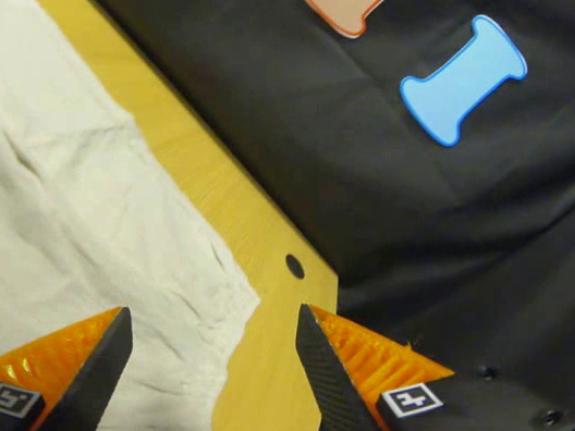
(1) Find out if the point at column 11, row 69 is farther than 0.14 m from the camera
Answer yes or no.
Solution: Yes.
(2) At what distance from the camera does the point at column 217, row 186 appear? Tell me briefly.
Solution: Maybe 0.558 m.
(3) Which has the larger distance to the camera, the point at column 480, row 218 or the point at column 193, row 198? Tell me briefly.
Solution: The point at column 480, row 218 is the farther one.
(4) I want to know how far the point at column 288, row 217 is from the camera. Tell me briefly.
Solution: Depth: 0.757 m.
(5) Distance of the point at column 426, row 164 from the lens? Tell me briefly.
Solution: Maybe 0.659 m.
